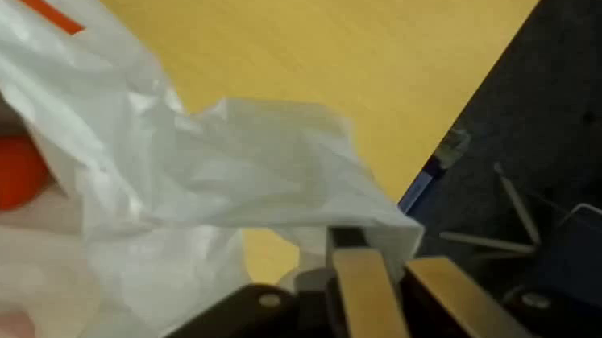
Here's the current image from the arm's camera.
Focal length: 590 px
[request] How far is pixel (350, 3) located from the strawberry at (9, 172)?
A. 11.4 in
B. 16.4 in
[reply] A. 11.4 in
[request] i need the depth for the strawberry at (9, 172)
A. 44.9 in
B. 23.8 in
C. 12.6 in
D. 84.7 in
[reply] C. 12.6 in
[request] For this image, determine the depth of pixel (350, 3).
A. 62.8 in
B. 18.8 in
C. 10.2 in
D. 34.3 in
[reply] B. 18.8 in
